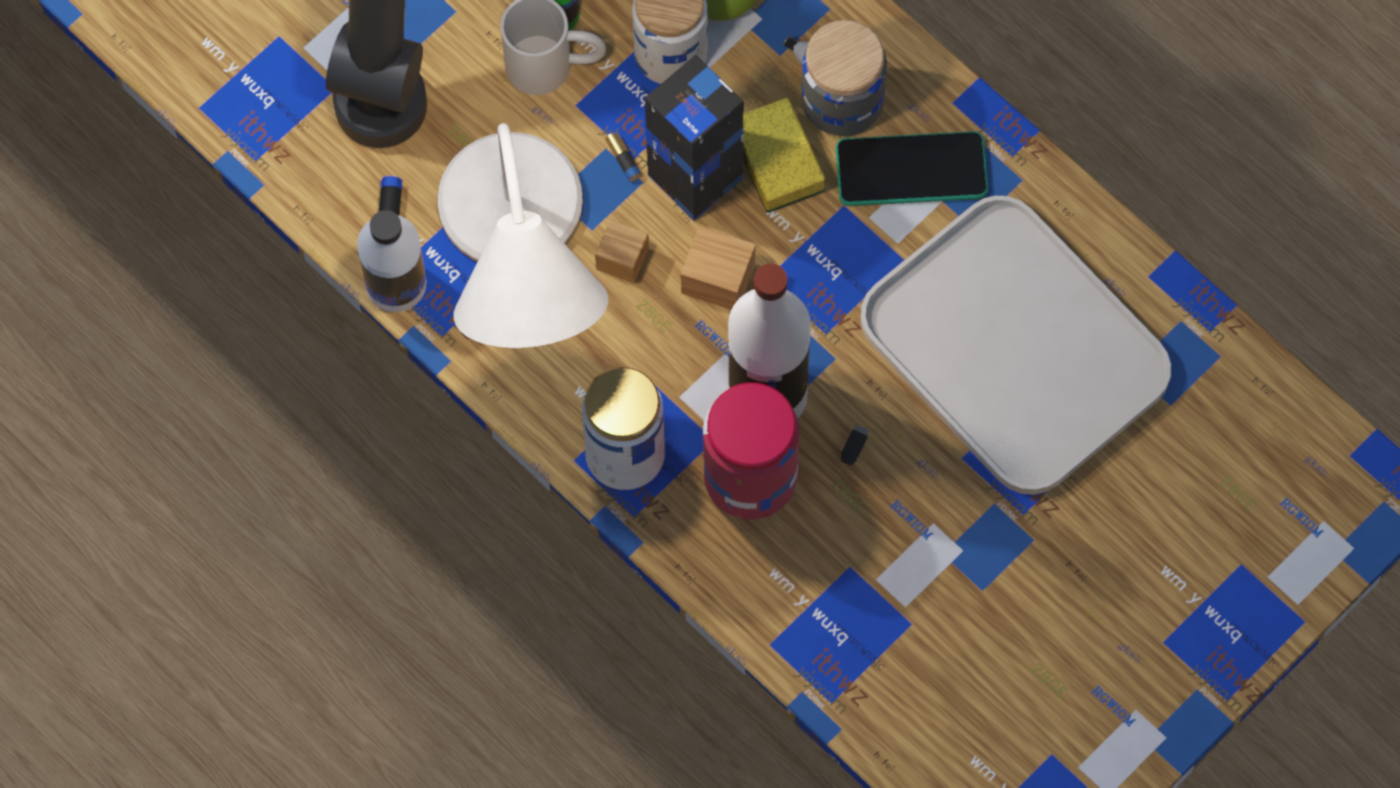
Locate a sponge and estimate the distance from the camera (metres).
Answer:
(780, 156), 4.508 metres

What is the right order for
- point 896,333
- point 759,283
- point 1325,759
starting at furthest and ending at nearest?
point 1325,759 → point 896,333 → point 759,283

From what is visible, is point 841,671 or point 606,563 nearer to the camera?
point 841,671

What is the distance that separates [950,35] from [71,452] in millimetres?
1133

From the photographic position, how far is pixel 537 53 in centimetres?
448.4

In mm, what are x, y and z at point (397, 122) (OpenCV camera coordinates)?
(-296, -266, 4521)

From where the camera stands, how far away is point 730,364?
4.348 metres

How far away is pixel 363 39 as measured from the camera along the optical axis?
14.462ft

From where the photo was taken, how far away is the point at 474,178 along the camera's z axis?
4.519 metres

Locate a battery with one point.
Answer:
(623, 156)

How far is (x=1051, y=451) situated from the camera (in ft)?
14.544

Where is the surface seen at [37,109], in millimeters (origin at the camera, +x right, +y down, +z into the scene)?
(-773, -332, 5391)

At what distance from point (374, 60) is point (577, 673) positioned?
97.4 centimetres

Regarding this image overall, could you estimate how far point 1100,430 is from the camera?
4440 mm

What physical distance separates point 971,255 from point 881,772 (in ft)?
1.737

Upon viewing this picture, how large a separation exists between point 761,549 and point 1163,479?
1.286ft

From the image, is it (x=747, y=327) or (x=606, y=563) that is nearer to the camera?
(x=747, y=327)

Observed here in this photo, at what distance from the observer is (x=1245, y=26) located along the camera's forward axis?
213.40 inches

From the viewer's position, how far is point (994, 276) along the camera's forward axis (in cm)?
449.6
